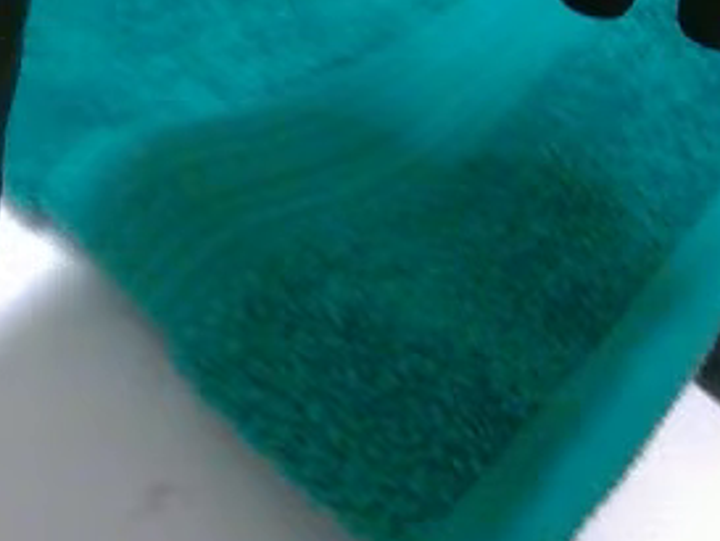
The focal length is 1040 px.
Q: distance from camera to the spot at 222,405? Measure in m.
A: Relative to the camera, the spot at 222,405 sits at a depth of 0.182 meters.
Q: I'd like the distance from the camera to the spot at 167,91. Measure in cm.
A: In this image, the depth of the spot at 167,91 is roughly 21.1 centimeters.
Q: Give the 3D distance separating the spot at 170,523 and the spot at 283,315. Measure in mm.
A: In the real scene, the spot at 170,523 and the spot at 283,315 are separated by 44 millimeters, point to point.
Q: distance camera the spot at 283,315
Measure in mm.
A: The spot at 283,315 is at a depth of 193 millimeters.
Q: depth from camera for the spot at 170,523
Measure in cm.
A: The spot at 170,523 is at a depth of 16.8 centimeters.
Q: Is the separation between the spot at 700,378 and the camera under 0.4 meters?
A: Yes
